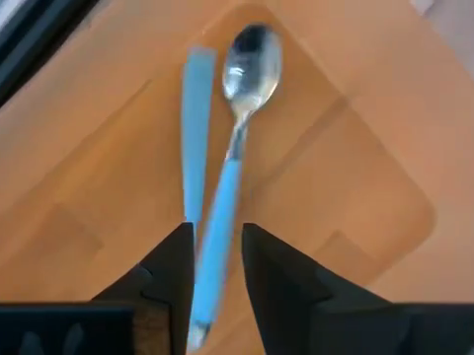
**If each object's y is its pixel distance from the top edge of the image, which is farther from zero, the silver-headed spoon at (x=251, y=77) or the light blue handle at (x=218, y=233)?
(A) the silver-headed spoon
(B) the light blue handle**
(B) the light blue handle

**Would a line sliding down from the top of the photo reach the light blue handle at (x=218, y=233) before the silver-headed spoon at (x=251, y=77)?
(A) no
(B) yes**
(A) no

